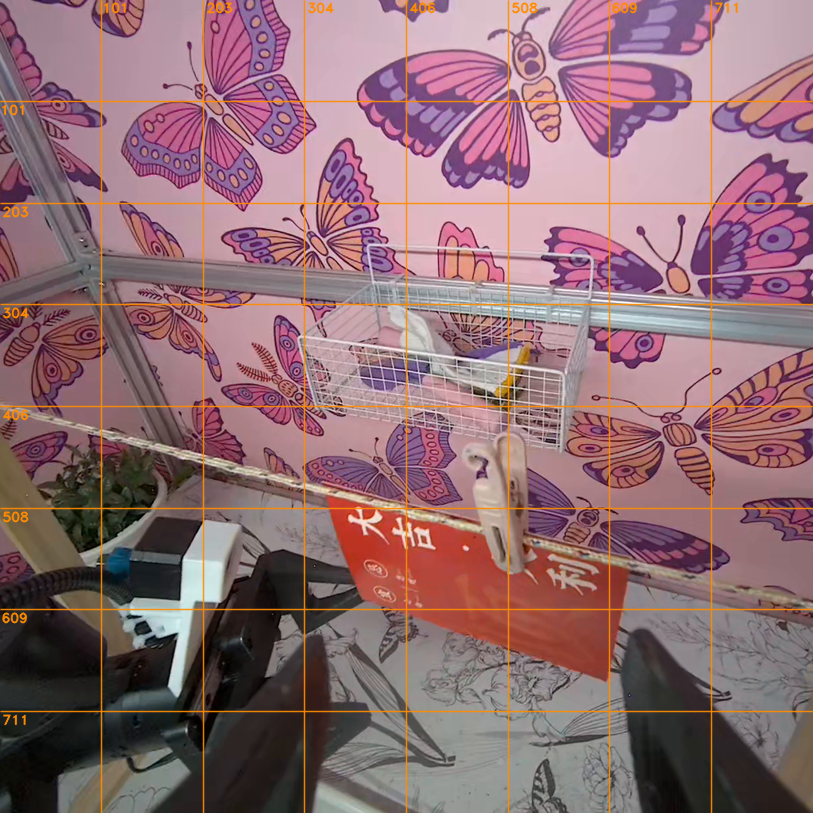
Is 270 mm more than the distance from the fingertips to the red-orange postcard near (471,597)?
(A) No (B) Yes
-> (B)
